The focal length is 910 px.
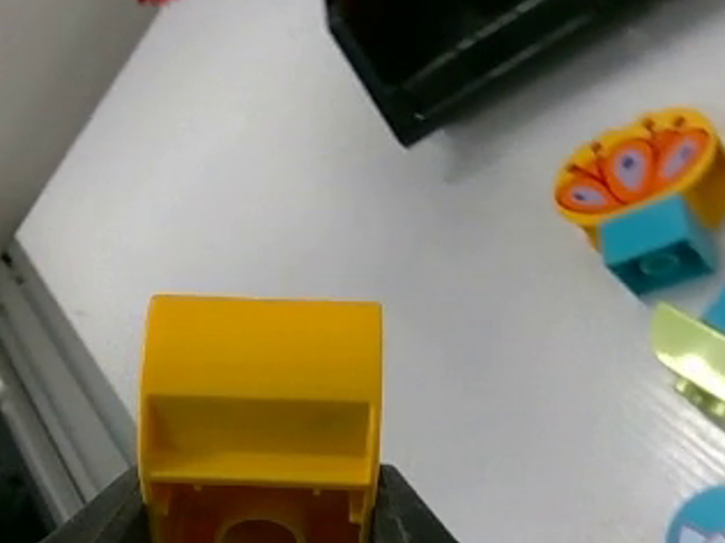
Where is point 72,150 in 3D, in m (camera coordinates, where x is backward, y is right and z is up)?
(-0.727, -0.234, 0.097)

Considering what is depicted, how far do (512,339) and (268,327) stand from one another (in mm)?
279

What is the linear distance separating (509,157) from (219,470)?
33.6 centimetres

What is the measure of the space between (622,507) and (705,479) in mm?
31

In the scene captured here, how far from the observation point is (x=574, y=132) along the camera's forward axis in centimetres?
41.9

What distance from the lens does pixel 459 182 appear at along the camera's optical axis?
0.449 meters

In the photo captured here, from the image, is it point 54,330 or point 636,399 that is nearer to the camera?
point 636,399

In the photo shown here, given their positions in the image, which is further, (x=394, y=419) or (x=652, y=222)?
(x=394, y=419)

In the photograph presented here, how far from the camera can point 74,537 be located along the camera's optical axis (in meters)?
0.103

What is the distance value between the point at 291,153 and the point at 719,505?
335 millimetres

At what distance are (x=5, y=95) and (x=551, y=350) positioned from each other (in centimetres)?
54.6

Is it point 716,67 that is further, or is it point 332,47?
point 332,47

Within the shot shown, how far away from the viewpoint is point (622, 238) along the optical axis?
34.4 centimetres

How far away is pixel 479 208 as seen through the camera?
0.434 meters

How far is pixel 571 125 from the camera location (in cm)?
42.1

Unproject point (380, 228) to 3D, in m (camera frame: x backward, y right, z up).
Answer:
(-0.469, 0.009, 0.021)

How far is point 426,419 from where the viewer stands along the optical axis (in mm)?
402

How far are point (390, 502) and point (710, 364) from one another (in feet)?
0.700

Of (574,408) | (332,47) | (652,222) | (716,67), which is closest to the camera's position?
(652,222)

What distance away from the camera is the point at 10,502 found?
0.543 metres

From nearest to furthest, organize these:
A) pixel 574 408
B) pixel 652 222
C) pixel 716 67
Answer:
pixel 652 222, pixel 574 408, pixel 716 67

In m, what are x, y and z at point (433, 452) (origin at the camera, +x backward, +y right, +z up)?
(-0.391, 0.031, -0.079)

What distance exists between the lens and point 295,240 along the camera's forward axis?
507 millimetres
